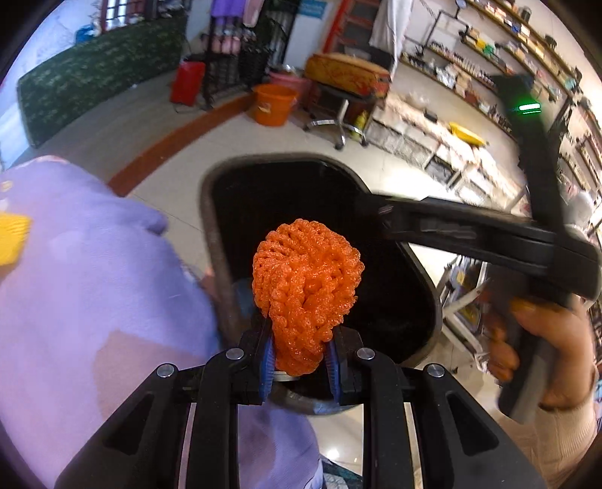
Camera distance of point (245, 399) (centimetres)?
Around 6.3 centimetres
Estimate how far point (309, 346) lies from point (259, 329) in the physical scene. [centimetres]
Around 2.3 centimetres
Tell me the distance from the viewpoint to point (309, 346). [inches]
Around 3.7 inches
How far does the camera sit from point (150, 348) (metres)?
Around 0.106 metres
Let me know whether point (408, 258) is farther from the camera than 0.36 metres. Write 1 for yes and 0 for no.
0
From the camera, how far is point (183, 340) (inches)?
Around 5.2 inches
